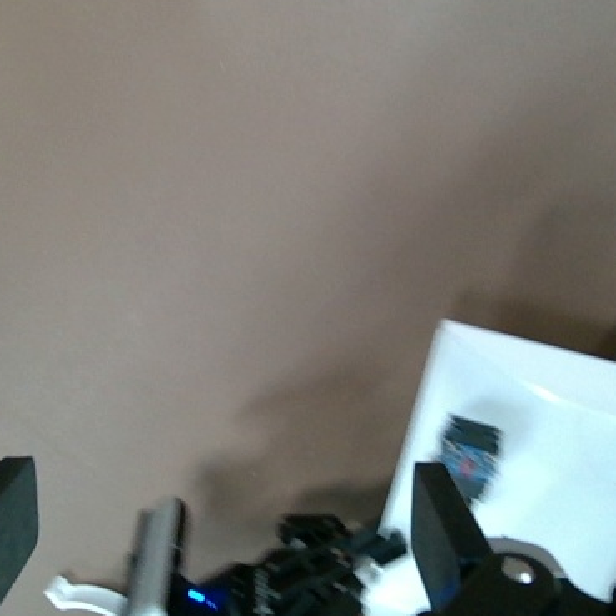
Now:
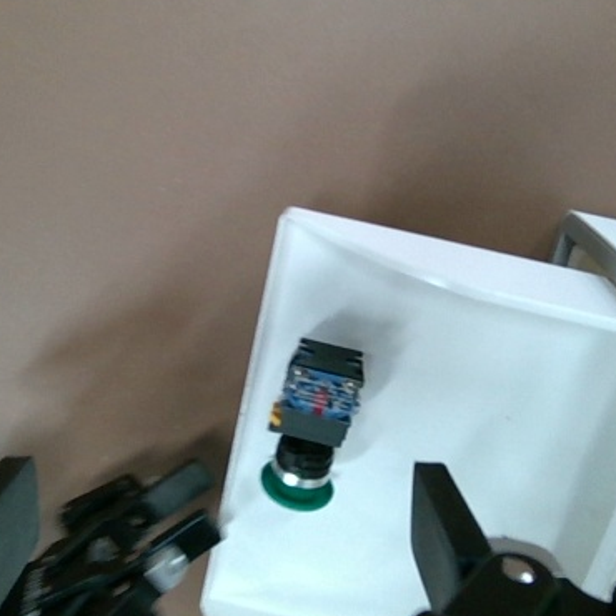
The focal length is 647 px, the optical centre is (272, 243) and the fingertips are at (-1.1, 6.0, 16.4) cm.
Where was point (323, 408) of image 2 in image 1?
[467, 472]
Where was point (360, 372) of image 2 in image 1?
[495, 445]
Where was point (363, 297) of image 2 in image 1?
[499, 388]
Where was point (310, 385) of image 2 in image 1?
[458, 454]
